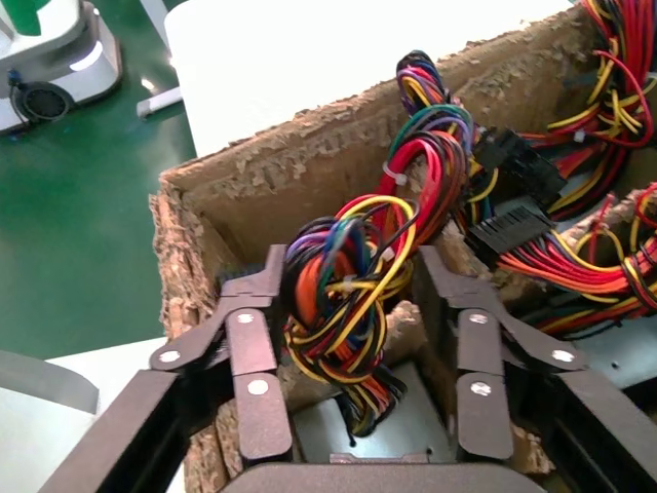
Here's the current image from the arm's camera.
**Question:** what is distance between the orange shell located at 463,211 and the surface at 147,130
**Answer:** No orange shell in view

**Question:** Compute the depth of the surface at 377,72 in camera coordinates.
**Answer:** 0.61 m

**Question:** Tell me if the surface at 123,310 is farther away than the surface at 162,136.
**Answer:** No

